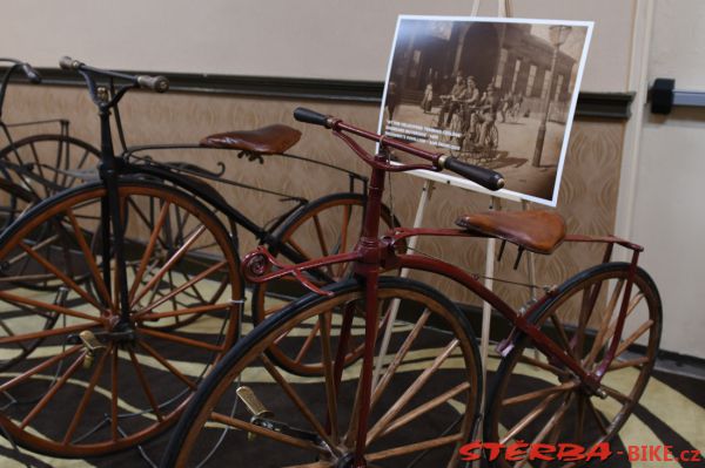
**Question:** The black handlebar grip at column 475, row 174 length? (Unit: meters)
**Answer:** The longest measurement of the black handlebar grip at column 475, row 174 is around 0.14 metres.

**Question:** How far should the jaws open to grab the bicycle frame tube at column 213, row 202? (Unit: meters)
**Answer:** The bicycle frame tube at column 213, row 202 has a width of 0.04 metres.

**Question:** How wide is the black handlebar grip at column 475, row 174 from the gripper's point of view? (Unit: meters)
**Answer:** A grasp on the black handlebar grip at column 475, row 174 requires a jaw opening of about 0.03 metres.

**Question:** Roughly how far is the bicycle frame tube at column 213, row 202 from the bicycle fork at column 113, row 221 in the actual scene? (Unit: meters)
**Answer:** The vector from the bicycle frame tube at column 213, row 202 to the bicycle fork at column 113, row 221 has a length of 0.30 metres.

